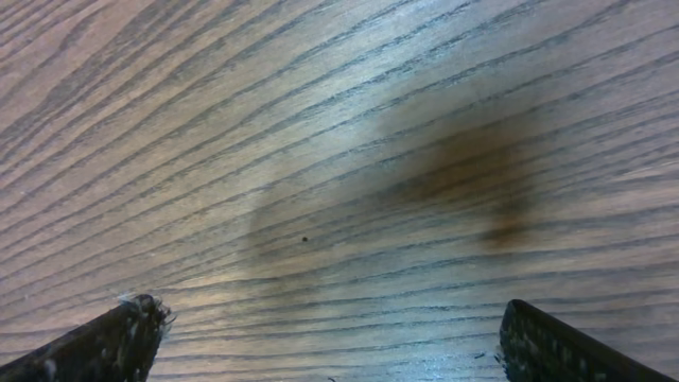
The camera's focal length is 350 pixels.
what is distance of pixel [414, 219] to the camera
~12.5 centimetres

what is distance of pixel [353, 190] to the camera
~12.9 centimetres

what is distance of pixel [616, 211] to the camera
~10.8 centimetres

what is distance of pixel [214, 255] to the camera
~15.1 centimetres

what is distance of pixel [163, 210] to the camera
~15.3 centimetres

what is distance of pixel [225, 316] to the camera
~15.6 centimetres

